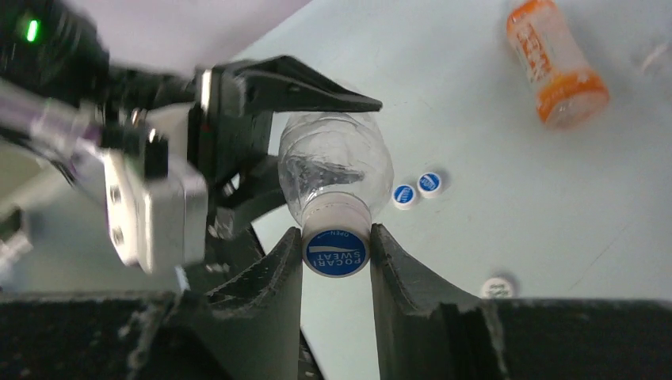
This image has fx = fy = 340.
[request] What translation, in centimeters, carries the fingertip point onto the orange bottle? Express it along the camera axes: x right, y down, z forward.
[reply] (24.8, -12.5, 21.2)
